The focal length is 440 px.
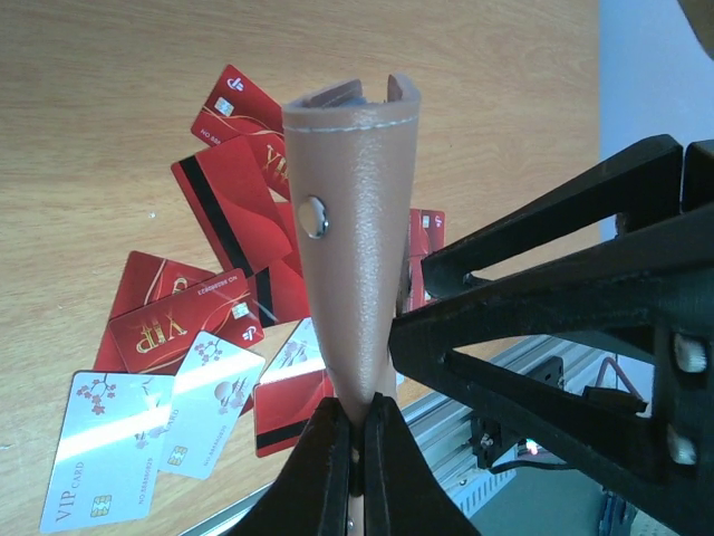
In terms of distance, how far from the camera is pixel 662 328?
7.6cm

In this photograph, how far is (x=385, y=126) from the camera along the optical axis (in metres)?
0.063

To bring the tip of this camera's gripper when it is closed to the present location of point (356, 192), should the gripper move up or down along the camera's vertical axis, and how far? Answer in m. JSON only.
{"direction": "up", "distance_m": 0.044}

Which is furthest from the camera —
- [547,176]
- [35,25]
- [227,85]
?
[547,176]

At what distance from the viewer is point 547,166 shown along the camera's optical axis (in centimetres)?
55.0

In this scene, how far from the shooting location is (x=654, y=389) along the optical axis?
89mm

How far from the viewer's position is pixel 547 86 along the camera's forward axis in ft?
1.766

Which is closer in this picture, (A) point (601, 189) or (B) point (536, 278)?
(B) point (536, 278)

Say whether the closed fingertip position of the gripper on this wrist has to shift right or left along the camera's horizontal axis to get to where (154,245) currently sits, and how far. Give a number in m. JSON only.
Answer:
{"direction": "left", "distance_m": 0.117}

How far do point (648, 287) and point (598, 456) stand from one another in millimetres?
43

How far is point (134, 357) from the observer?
25.1 centimetres

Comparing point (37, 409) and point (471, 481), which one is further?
point (471, 481)

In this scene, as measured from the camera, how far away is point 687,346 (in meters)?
0.079

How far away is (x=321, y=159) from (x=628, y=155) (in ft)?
0.337

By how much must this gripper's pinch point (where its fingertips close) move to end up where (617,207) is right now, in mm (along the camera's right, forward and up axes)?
(74, 27, 50)

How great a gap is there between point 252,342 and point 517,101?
40.1 cm

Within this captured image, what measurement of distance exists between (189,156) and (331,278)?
0.744 ft

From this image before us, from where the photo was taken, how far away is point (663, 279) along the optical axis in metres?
0.072

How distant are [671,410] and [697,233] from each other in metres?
0.036

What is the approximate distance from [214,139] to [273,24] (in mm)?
93

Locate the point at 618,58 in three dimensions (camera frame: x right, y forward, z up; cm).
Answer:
(38.9, 63.5, 30.2)

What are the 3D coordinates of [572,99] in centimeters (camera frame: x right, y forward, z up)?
(29.6, 58.5, 22.2)

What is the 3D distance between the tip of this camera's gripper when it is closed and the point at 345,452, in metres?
0.020

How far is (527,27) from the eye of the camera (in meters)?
0.498

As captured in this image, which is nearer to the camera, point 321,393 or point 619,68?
point 321,393

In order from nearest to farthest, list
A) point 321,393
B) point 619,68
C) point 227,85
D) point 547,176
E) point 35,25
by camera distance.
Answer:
point 35,25 → point 227,85 → point 321,393 → point 547,176 → point 619,68

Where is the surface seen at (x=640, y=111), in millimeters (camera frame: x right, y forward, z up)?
(418, 629, 223)
